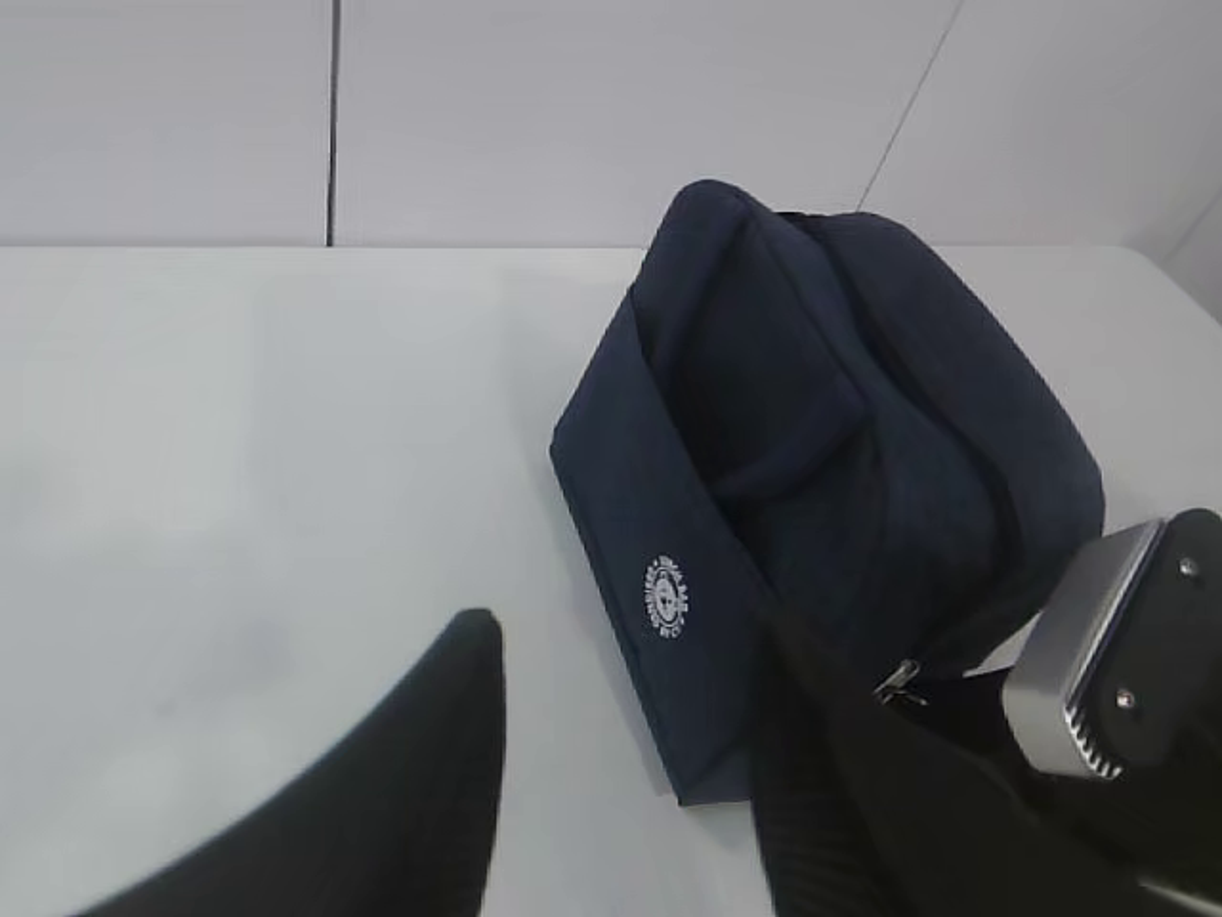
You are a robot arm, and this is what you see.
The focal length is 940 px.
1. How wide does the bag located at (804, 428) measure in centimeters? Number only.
21.1
